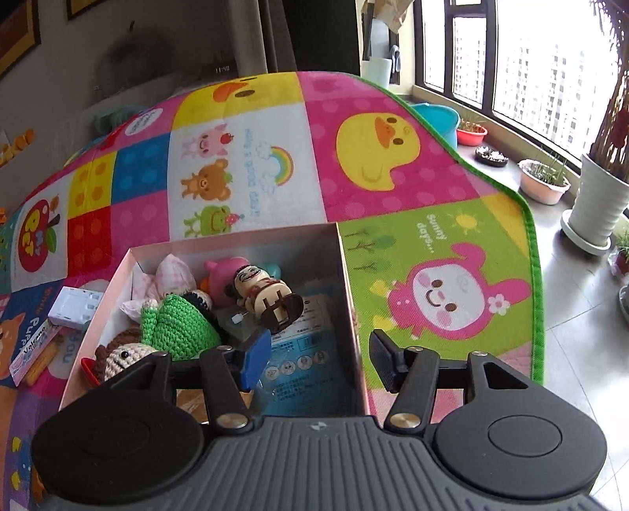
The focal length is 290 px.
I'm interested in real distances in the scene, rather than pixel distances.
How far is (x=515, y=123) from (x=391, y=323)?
2.353 m

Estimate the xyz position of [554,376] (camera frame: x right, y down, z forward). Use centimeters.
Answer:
(73.9, 35.0, 64.7)

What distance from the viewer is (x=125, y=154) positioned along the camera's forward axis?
356mm

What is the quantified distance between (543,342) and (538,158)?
1.951 metres

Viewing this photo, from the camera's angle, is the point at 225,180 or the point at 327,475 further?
the point at 225,180

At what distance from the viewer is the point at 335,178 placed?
35.6 centimetres

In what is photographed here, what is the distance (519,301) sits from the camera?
227 mm

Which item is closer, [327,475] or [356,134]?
[327,475]

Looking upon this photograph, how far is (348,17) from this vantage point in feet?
2.223

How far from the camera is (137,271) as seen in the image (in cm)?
23.9

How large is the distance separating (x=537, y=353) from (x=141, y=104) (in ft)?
3.897

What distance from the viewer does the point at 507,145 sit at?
1.741m

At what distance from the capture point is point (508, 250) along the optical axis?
267 mm

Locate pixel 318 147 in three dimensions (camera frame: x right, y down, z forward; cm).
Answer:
(0.0, -15.3, 35.9)

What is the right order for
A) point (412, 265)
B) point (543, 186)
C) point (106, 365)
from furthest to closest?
point (543, 186)
point (412, 265)
point (106, 365)

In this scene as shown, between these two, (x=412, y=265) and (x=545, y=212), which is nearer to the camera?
(x=412, y=265)

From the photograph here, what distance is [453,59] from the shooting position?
7.120ft

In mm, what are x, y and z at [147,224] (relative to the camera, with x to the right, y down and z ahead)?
(-229, -54, 342)

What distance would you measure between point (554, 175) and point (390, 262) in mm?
1752

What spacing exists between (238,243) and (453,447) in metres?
0.223

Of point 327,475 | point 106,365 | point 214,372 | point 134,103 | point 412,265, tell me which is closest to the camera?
point 327,475

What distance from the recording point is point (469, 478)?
0.120 ft

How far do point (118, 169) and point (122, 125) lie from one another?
5.47 inches
